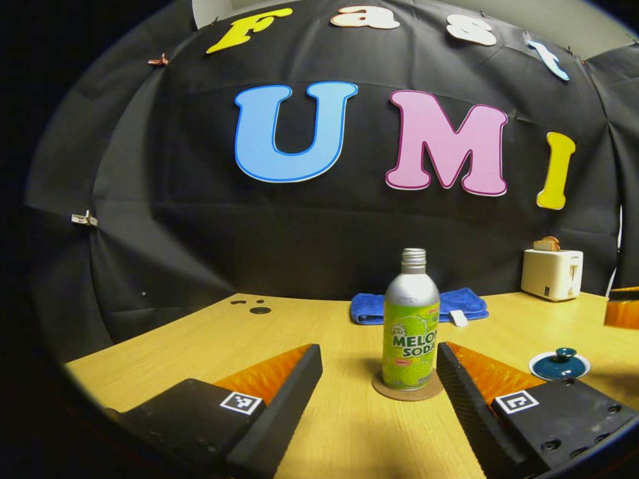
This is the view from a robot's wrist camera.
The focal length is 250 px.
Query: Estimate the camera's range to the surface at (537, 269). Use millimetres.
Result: 477 millimetres
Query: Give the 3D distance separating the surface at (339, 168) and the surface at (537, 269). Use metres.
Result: 0.653 metres
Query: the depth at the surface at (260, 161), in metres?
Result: 0.571 metres
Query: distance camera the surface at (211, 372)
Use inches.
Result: 10.7 inches
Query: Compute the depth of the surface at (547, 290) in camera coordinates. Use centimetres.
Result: 43.0 centimetres
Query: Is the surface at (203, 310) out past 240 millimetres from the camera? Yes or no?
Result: yes
